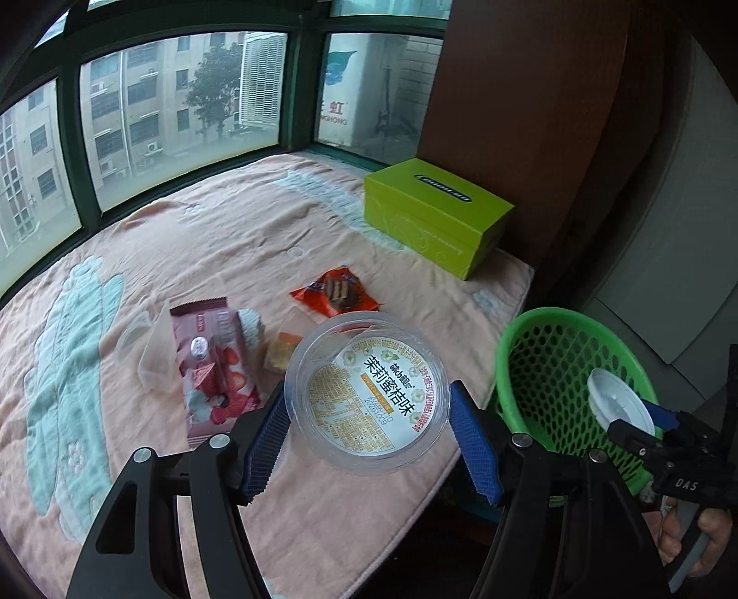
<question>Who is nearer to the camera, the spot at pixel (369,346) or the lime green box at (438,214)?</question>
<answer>Pretty sure it's the spot at pixel (369,346).</answer>
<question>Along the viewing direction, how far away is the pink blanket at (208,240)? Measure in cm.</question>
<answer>Roughly 39.1 centimetres.</answer>
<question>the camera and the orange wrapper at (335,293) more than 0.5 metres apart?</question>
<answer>No</answer>
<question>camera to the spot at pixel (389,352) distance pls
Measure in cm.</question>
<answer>It's 13.0 centimetres away.</answer>
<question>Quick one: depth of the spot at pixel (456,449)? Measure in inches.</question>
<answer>Its depth is about 9.0 inches.</answer>
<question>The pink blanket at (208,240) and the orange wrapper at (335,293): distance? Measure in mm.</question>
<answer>approx 255 millimetres</answer>
